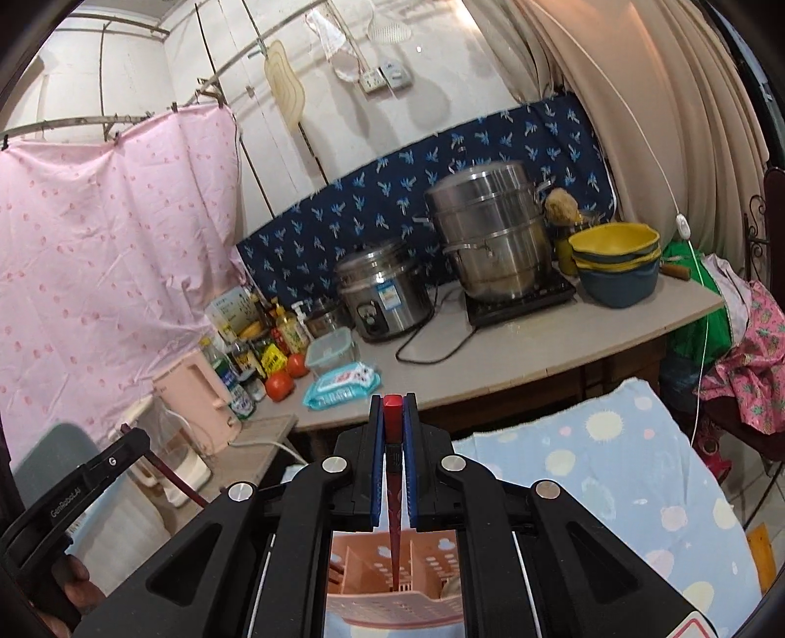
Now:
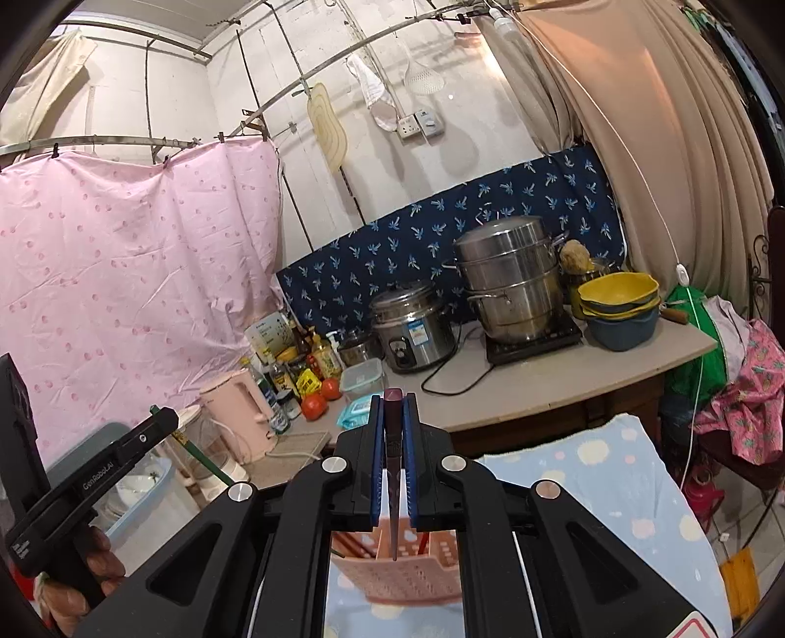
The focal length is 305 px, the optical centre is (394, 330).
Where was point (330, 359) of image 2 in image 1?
[296, 332]
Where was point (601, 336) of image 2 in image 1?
[597, 292]
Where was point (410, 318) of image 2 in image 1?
[379, 279]
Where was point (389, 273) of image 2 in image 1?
[356, 235]
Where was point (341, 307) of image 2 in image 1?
[306, 275]
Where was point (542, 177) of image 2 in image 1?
[521, 126]
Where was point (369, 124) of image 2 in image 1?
[331, 80]
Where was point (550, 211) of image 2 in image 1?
[530, 162]
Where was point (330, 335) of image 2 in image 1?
[296, 306]
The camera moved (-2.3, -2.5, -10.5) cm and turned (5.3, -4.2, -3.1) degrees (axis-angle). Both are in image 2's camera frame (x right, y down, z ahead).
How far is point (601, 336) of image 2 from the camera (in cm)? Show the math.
In image 1: (597, 292)
Lens distortion: too large to triangulate
Depth by eye ≈ 64.9 cm
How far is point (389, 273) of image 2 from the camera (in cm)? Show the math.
In image 1: (356, 235)
Lens distortion: small
Corrected for the turn = (356, 235) rotated by (-5.3, 4.2, 3.1) degrees = (383, 264)
Shift in y = 264 - 273 = -9 px, too small to triangulate
Depth by eye ≈ 119.7 cm
